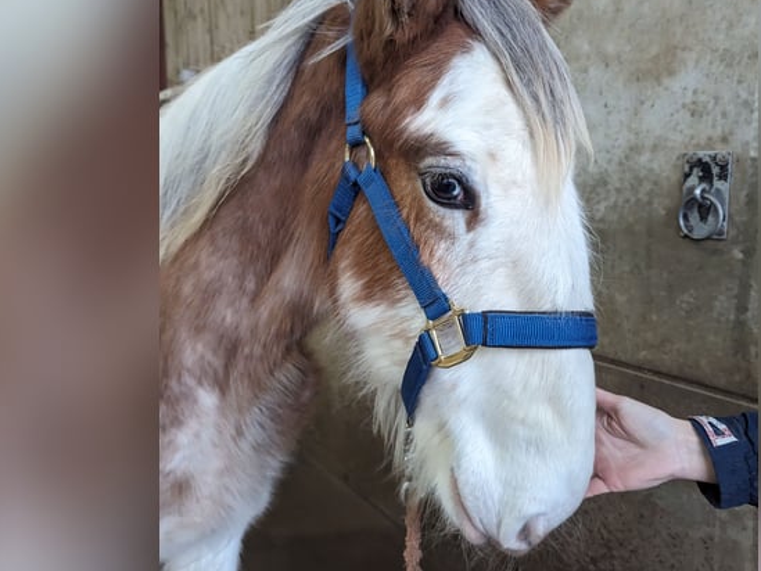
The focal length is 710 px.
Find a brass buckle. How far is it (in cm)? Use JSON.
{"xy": [449, 340], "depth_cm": 65.1}
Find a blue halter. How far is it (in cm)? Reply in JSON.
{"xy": [434, 302], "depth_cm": 64.9}
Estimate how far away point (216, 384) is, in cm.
75.6
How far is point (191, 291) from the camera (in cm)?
74.6
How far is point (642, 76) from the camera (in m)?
0.840
